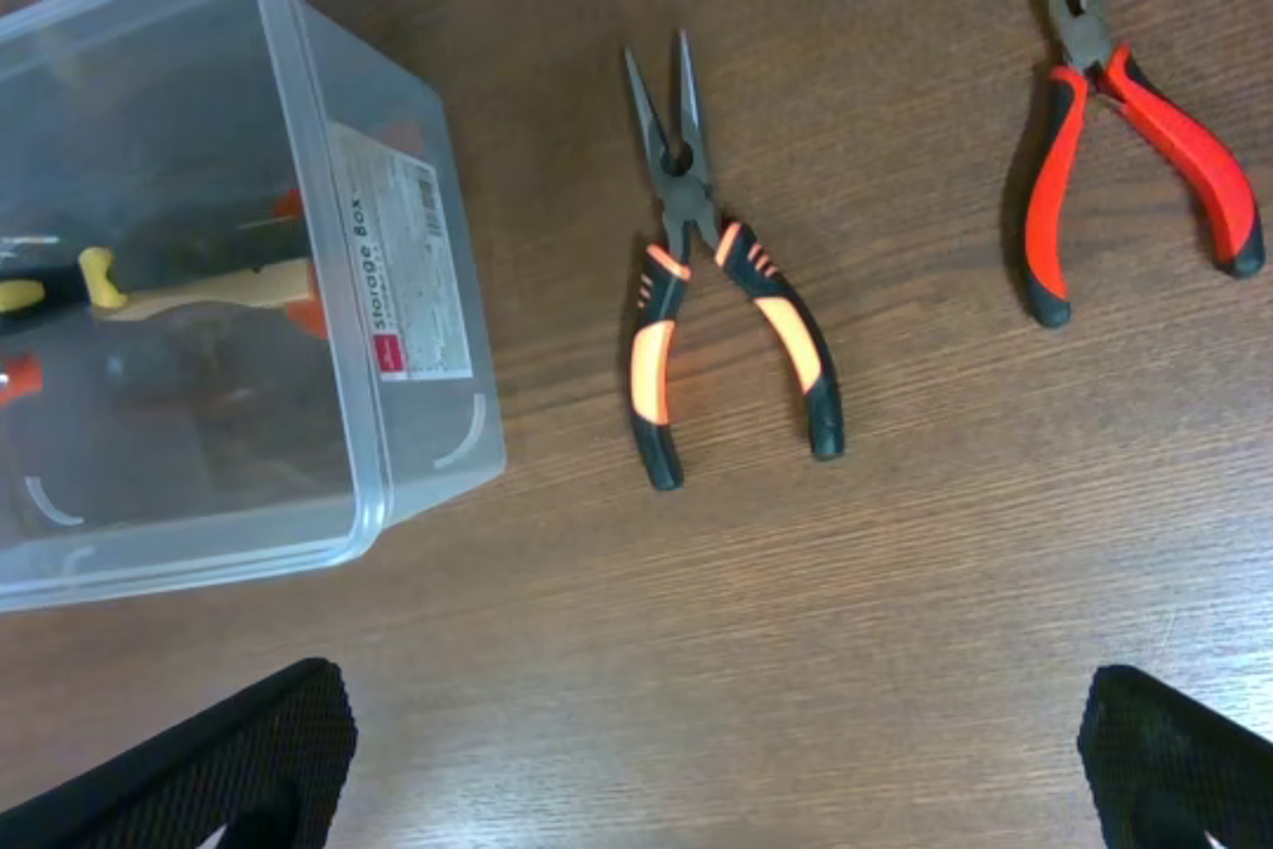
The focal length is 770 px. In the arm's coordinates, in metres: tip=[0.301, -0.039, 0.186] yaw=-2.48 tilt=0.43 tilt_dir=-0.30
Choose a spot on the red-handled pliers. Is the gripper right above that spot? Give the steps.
Red-handled pliers: pixel (1196, 152)
Going straight down, the gripper lands at: (850, 474)
Error right in the image ≈ 0.106 m
Error up in the image ≈ 0.107 m
Image right, in the arm's axes = (cos(yaw), sin(yaw)) = (cos(-2.48), sin(-2.48)) = (-0.789, -0.614)
Image up, in the arm's axes = (-sin(yaw), cos(yaw)) = (0.614, -0.789)
Move = error right × image right + error up × image up = 0.106 × (-0.789, -0.614) + 0.107 × (0.614, -0.789) = (-0.018, -0.150) m
Target = tip + move = (0.301, -0.039) + (-0.018, -0.150) = (0.283, -0.189) m
Length of the move = √((-0.018)² + (-0.150)²) = 0.151 m
Lined up (within 0.02 m)? 0.151 ≥ 0.02, so no
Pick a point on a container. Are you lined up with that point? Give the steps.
Container: pixel (236, 435)
Going straight down, the gripper lands at: (850, 474)
Error right in the image ≈ -0.283 m
Error up in the image ≈ 0.008 m
Image right, in the arm's axes = (cos(yaw), sin(yaw)) = (cos(-2.48), sin(-2.48)) = (-0.789, -0.614)
Image up, in the arm's axes = (-sin(yaw), cos(yaw)) = (0.614, -0.789)
Move = error right × image right + error up × image up = -0.283 × (-0.789, -0.614) + 0.008 × (0.614, -0.789) = (0.228, 0.167) m
Target = tip + move = (0.301, -0.039) + (0.228, 0.167) = (0.529, 0.128) m
Length of the move = √(0.228² + 0.167²) = 0.283 m
Lined up (within 0.02 m)? 0.283 ≥ 0.02, so no
